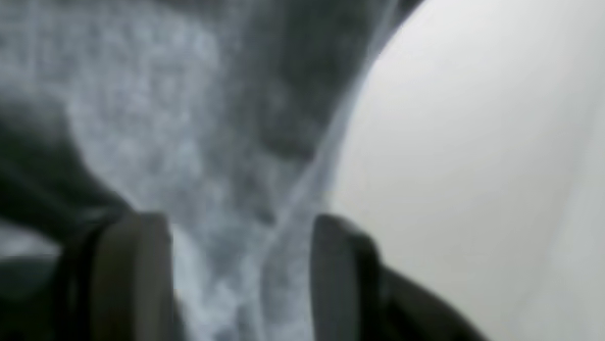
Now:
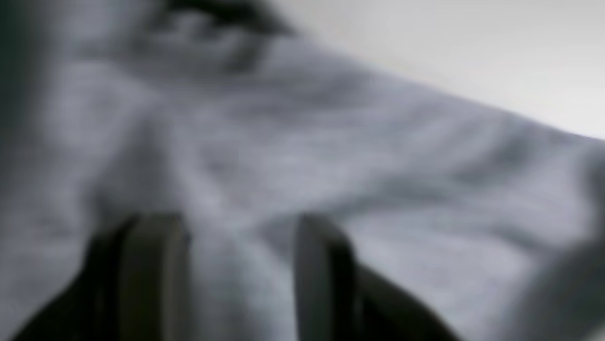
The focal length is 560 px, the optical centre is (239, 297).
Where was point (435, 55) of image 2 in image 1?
out of view
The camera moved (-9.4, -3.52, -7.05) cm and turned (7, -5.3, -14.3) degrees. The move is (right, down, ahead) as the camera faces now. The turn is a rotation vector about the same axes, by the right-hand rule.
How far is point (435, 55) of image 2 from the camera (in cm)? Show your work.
Match in image 1: out of view, so can't triangulate
Estimated depth ~ 22.2 cm
